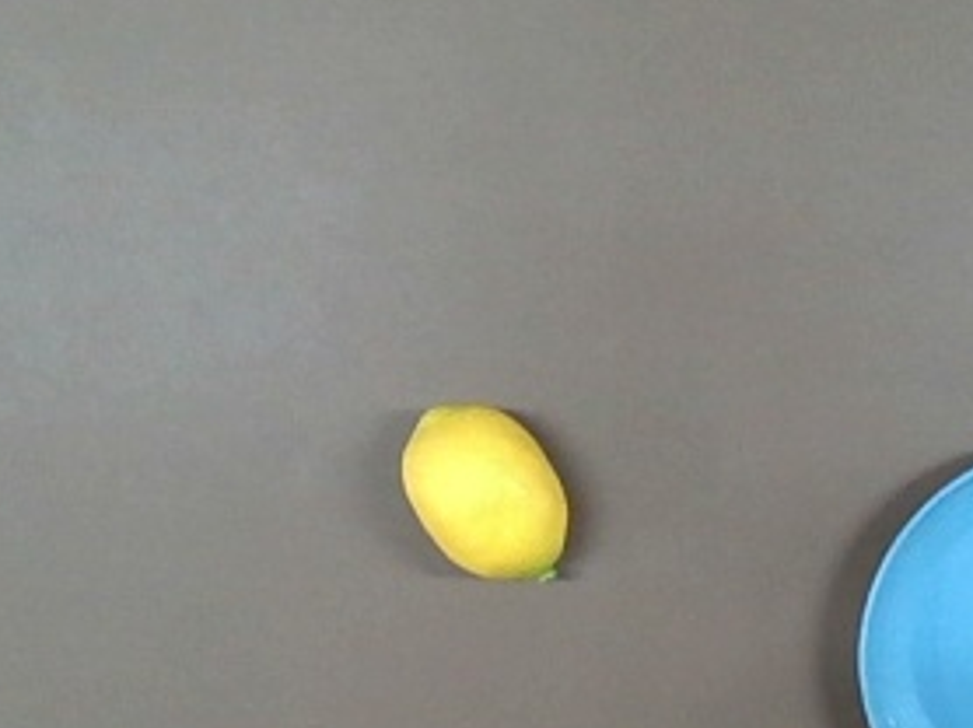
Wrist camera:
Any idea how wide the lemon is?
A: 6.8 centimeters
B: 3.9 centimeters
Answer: A
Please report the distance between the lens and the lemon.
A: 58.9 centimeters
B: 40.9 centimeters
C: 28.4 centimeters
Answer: A
